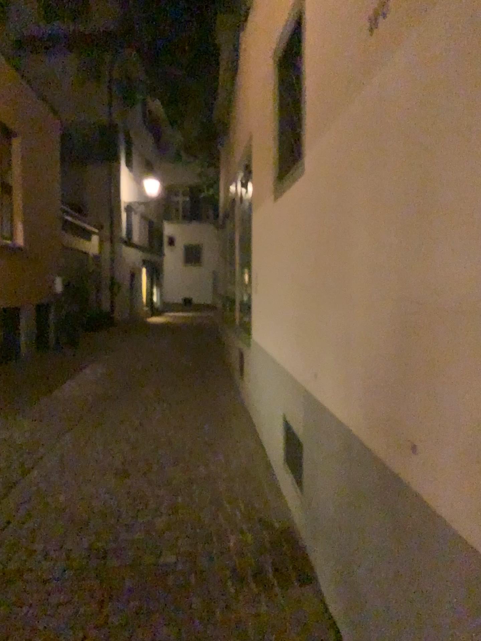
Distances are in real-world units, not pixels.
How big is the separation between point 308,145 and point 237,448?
288 centimetres

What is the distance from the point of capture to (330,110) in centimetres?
242

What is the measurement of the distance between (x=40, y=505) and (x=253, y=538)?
4.95ft

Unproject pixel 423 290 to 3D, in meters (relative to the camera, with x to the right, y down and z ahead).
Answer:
(0.50, -0.06, 1.46)

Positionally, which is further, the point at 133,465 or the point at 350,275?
the point at 133,465

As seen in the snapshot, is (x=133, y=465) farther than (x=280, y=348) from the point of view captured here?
Yes

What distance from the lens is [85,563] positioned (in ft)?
9.40

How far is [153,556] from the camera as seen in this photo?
9.63 ft

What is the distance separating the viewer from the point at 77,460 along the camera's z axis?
14.9 ft

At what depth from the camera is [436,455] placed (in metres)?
1.38

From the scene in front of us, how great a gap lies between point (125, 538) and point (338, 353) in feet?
5.80

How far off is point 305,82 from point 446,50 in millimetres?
1634

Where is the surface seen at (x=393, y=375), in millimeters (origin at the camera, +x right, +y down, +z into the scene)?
(481, 194, 1689)

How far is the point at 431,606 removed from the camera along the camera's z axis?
4.56 feet

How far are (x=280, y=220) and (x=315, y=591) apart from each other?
8.10 ft

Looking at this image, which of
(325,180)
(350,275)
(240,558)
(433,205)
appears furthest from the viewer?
(240,558)

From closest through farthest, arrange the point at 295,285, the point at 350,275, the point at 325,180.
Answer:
the point at 350,275
the point at 325,180
the point at 295,285

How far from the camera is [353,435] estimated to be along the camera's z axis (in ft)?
6.90

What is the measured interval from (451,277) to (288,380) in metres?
2.27

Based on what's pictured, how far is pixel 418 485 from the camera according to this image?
1.48 metres

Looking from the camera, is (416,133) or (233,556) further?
(233,556)

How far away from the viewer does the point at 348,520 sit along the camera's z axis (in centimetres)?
214

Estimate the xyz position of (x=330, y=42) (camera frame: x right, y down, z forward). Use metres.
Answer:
(0.41, -1.21, 2.40)
